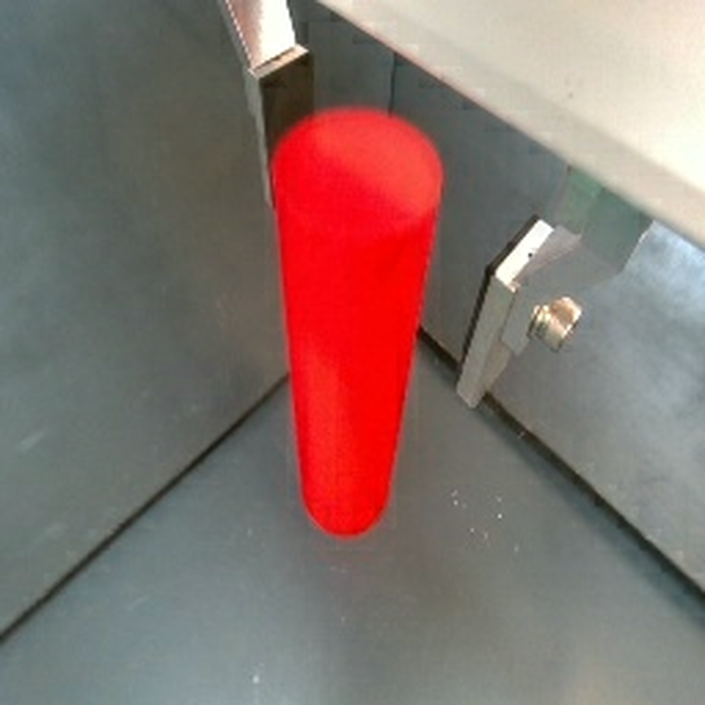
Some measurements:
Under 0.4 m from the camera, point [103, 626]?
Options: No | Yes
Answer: Yes
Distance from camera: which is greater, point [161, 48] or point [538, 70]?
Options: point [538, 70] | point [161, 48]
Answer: point [161, 48]
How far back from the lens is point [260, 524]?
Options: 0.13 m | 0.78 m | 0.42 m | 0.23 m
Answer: 0.23 m
